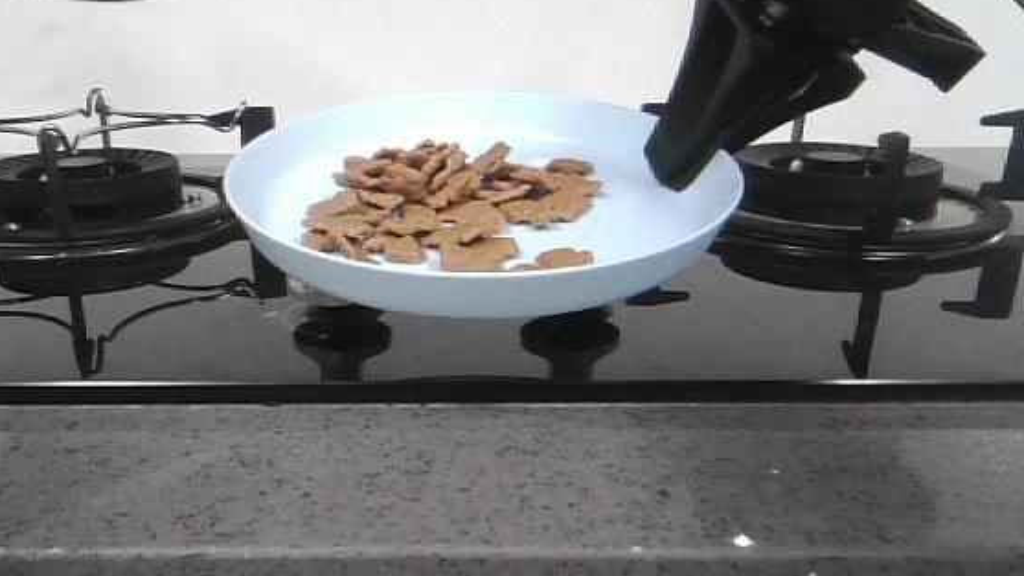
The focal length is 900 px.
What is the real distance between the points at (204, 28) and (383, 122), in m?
0.43
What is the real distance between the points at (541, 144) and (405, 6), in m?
0.41
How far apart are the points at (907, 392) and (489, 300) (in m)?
0.15
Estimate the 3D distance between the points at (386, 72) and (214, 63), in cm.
14.6
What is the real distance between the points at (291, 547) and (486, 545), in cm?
5.0
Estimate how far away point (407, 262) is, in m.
0.30
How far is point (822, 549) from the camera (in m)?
0.23
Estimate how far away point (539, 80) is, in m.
0.76
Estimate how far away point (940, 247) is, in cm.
44.4
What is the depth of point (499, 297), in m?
0.26
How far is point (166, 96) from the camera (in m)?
0.77
